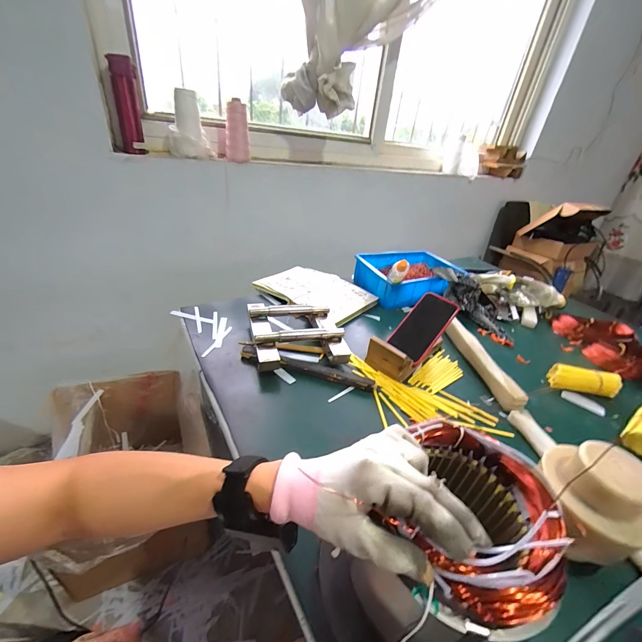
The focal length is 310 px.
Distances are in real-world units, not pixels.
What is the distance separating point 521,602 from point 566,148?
221.3cm

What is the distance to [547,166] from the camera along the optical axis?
5.669 ft

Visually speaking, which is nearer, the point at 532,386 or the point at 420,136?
the point at 532,386

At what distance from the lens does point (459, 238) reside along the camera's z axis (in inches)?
81.36

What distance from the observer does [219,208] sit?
1605 millimetres

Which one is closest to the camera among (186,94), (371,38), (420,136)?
(186,94)

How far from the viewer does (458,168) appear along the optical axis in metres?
1.484

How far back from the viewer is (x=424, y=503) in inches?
8.09

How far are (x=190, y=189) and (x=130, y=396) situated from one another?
970mm

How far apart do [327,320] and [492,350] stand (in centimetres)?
40.3

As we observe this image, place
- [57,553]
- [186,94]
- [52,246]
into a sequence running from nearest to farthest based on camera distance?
[57,553], [186,94], [52,246]

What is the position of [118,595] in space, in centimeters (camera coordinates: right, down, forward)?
(-53.7, 72.7, 82.1)

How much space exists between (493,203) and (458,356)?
1.584 meters

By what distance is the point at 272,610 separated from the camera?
84.1 centimetres

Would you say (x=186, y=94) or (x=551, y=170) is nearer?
(x=186, y=94)

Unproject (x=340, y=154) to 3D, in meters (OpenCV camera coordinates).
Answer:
(0.076, -0.658, 1.223)

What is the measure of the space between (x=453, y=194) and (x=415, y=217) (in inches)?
10.12

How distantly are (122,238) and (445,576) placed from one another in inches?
74.74

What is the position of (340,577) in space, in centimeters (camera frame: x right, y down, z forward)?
(2.0, 26.8, 32.4)

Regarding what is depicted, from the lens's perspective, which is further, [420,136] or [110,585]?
[420,136]

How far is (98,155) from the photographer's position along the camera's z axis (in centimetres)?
119.2

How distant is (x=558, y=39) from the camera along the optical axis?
4.868 feet

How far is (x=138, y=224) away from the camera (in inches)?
61.38
